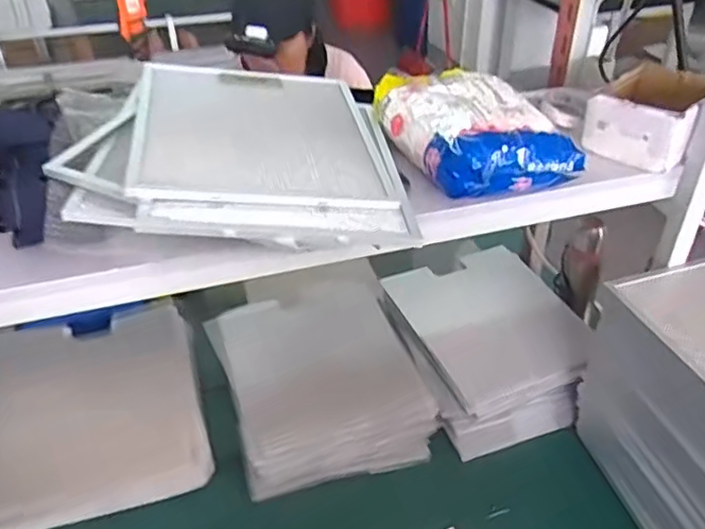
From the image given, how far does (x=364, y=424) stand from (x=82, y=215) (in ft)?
1.78

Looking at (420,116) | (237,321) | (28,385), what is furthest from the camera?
(237,321)

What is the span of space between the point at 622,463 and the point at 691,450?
0.518 feet

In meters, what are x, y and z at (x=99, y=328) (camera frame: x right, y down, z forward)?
(-0.425, 0.108, 1.101)

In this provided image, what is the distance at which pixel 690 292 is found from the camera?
99.7 centimetres

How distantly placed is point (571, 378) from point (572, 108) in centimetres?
41.6

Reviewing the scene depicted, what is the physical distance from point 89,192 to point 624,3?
2.640 feet

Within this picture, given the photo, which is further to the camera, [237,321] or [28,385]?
[237,321]

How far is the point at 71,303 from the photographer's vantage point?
2.350ft

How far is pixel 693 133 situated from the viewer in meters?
0.80

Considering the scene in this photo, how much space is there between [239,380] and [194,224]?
1.558 feet

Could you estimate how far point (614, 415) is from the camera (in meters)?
0.90

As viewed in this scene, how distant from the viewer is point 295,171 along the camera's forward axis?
0.71 m

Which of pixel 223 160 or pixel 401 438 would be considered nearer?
pixel 223 160

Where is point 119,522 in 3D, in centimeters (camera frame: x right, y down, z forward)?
(-33.9, 37.6, 95.4)

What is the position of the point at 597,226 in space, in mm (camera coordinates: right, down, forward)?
(430, -66, 1107)

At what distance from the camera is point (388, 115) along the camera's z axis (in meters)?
0.84

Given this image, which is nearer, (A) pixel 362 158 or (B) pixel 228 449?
(A) pixel 362 158

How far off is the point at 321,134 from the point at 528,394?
0.53 m

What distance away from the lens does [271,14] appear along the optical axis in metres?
1.27

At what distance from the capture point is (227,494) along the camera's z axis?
101.7 centimetres

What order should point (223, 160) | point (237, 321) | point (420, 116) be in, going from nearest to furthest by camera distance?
point (223, 160), point (420, 116), point (237, 321)

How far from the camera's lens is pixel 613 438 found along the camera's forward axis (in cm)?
91.8
